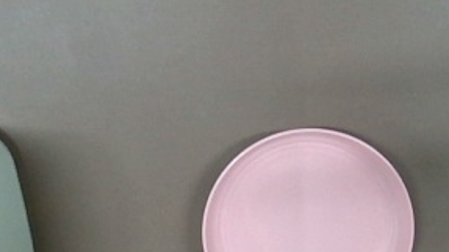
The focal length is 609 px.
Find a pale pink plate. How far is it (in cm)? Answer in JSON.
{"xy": [310, 229], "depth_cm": 58.9}
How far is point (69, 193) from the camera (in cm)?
58.3
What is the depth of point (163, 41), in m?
0.56
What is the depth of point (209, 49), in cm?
56.6
